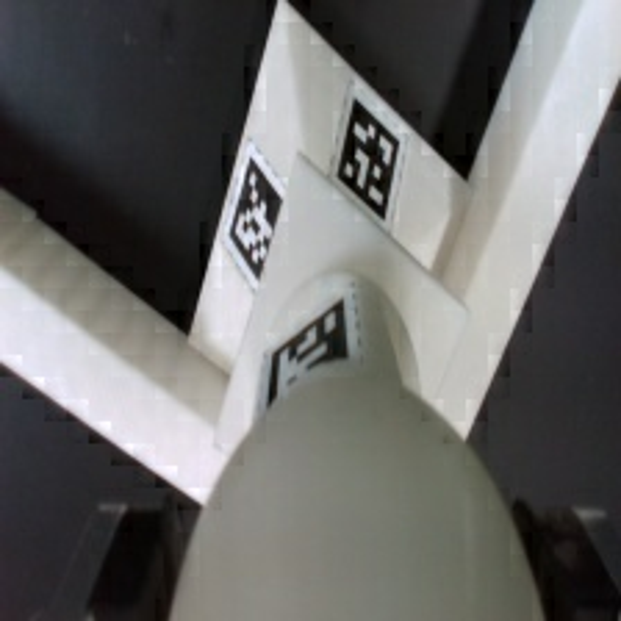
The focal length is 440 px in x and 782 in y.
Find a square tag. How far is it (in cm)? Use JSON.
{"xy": [367, 162], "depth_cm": 15.7}
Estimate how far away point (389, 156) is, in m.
0.161
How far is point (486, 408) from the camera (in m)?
0.205
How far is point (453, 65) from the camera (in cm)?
17.1
